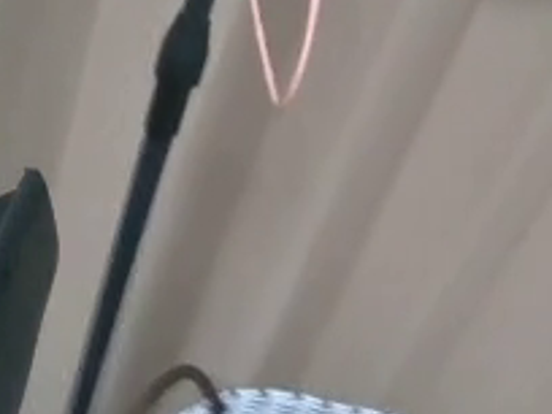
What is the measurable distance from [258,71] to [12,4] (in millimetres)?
241

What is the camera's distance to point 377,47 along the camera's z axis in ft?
2.86

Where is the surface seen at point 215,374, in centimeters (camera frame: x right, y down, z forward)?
(-8.1, 22.2, 116.1)

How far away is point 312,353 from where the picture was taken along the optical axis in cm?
113.2

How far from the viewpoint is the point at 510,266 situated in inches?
40.89

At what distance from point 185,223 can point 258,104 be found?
7.01 inches

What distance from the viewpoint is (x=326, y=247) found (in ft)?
3.36

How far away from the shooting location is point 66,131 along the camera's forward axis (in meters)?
0.97

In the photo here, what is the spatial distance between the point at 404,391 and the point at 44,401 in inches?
19.71

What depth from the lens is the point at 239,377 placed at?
3.813ft

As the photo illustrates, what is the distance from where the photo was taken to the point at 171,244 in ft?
3.37

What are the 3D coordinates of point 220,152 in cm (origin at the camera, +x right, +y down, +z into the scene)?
(-5.9, -5.7, 94.7)

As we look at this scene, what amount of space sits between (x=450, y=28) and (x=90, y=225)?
465 millimetres

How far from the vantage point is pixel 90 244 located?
1049 mm

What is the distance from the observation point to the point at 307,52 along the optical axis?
87.5 centimetres

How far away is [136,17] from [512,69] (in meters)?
0.38

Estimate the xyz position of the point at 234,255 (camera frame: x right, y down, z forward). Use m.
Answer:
(-0.049, 0.058, 1.039)
